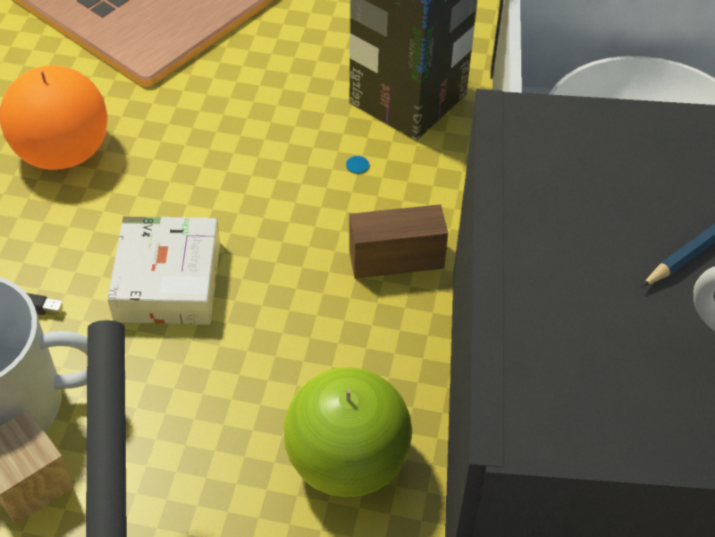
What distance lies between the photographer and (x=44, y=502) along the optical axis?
758mm

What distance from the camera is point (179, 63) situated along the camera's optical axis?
101.8cm

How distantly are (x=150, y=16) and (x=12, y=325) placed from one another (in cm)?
36.1

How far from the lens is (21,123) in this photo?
892 mm

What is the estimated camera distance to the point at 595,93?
940 mm

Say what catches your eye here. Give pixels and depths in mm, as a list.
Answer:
- box [164,270]: 846 mm
- mug [35,362]: 749 mm

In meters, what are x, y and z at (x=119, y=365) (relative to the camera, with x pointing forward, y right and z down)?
(0.668, -0.136, 0.056)

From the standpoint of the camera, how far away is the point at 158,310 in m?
0.84

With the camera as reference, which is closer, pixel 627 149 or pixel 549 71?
pixel 627 149

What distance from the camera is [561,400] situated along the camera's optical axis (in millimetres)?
598

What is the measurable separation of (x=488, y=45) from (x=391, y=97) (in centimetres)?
14.2

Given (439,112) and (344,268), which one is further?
(439,112)

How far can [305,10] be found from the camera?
1.07m

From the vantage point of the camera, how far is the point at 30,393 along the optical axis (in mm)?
757

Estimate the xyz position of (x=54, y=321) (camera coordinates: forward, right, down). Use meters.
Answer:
(0.853, -0.221, 0.039)

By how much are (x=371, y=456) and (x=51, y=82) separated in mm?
399

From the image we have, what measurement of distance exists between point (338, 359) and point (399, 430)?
11.9 cm

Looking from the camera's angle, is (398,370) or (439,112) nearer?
(398,370)
